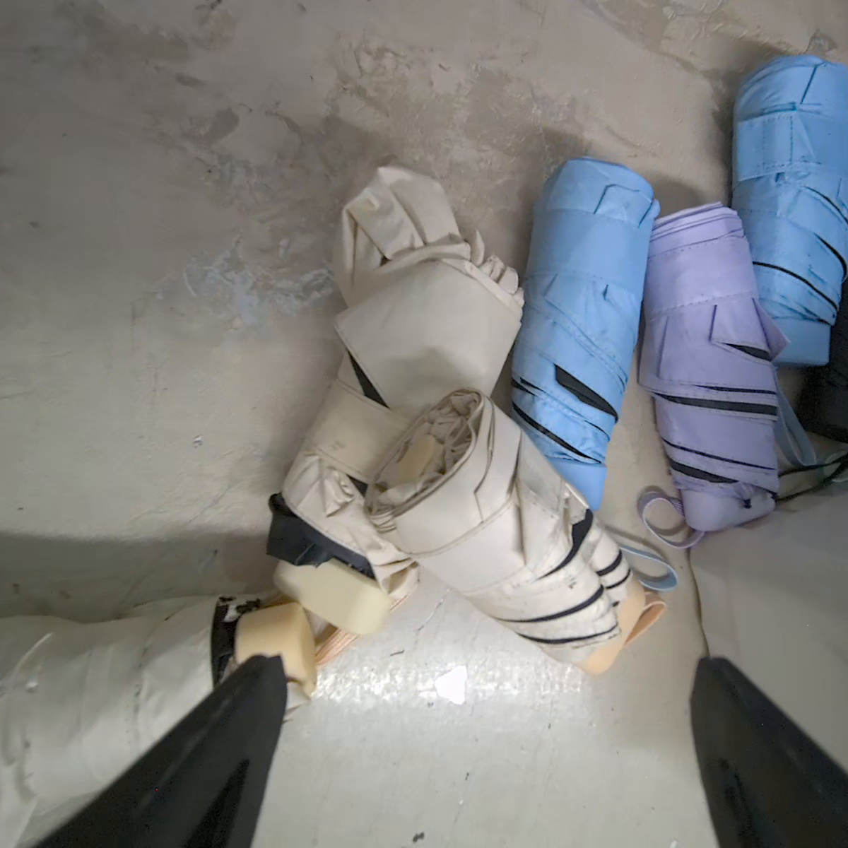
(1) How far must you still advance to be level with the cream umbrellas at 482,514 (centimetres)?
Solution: Close to 6.5 cm.
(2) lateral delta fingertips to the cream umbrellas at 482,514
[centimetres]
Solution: It's 0.4 cm left.
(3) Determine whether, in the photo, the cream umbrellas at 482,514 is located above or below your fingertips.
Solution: In the photo, the cream umbrellas at 482,514 is above the fingertips.
